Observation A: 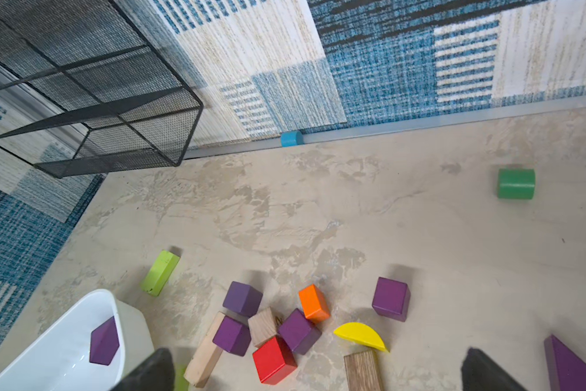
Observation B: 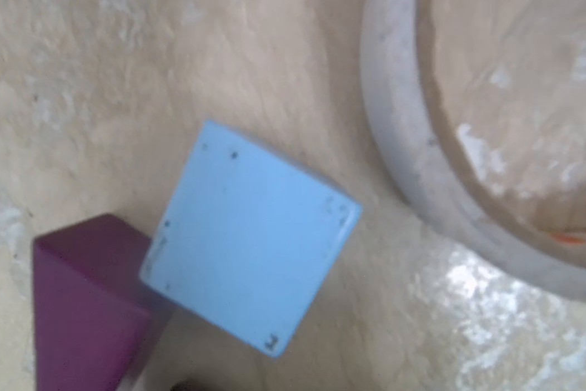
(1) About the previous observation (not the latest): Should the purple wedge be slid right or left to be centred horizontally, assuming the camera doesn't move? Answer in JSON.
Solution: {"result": "left"}
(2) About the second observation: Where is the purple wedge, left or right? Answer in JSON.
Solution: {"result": "left"}
